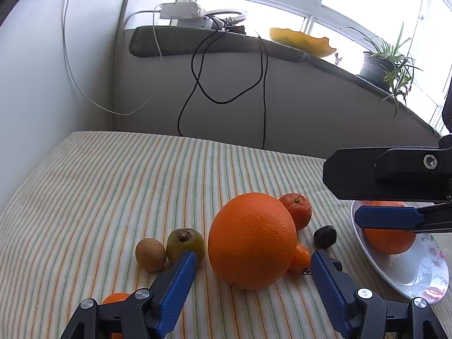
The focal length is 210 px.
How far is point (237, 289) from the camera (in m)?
0.148
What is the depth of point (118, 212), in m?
0.170
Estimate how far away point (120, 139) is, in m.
0.260
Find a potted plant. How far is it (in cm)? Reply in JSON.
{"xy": [390, 70], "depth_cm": 39.6}
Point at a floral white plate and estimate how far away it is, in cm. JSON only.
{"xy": [417, 272], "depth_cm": 19.3}
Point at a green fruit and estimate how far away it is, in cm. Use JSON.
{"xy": [184, 239], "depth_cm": 14.2}
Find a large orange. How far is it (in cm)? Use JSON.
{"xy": [253, 233], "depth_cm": 12.3}
